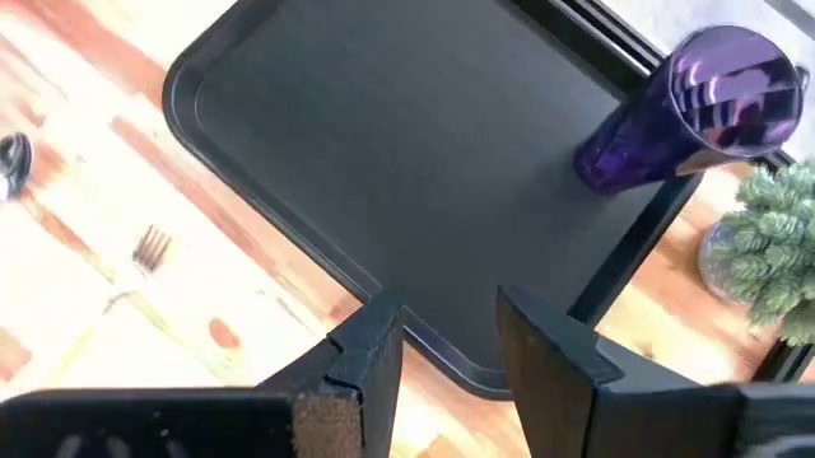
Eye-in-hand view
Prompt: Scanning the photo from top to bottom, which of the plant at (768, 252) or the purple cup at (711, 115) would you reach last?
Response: the plant

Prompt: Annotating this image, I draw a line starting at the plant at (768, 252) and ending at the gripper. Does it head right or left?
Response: left

